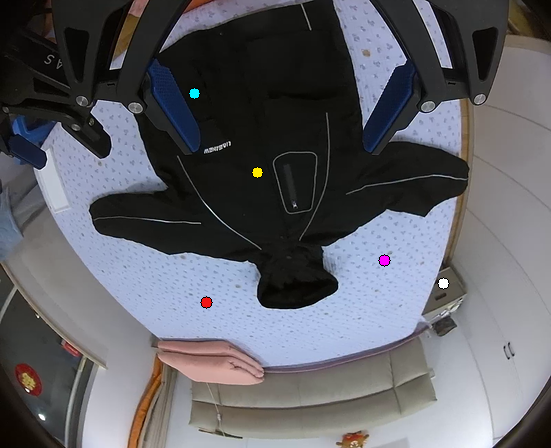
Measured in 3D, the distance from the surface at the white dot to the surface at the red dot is 1633 millimetres.
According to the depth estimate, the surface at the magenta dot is 676 millimetres from the camera.
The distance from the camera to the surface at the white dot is 1220 millimetres.
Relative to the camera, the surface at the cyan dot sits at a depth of 380 millimetres.
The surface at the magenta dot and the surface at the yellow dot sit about 530 millimetres from each other.
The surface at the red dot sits 810 millimetres from the camera.
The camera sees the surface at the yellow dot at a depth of 485 millimetres.
